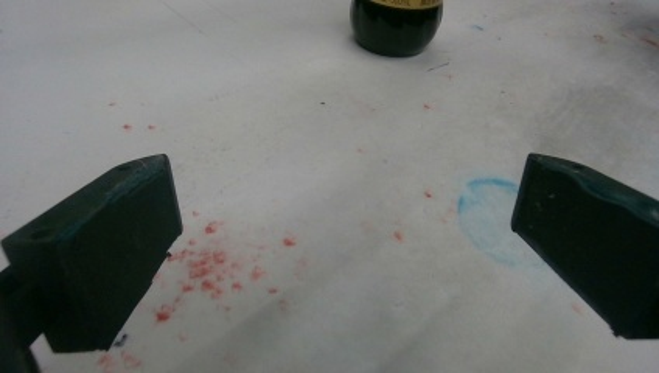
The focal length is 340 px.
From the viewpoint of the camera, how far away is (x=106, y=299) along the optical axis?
61mm

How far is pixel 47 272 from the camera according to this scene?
0.052m

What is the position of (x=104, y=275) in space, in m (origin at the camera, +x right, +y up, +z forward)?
(-0.041, -0.016, 0.060)

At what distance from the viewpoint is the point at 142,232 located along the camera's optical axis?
7.1cm

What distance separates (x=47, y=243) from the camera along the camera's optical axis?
5.1cm

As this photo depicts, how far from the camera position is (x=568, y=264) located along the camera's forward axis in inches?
2.92

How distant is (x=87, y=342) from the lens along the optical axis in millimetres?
58

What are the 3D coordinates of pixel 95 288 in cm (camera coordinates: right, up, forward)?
(-4.1, -1.8, 5.8)

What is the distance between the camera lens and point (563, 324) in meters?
0.171

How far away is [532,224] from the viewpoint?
0.272 ft

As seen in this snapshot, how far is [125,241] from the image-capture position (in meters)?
0.065

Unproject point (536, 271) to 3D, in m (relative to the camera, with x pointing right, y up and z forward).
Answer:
(0.117, -0.048, 0.190)
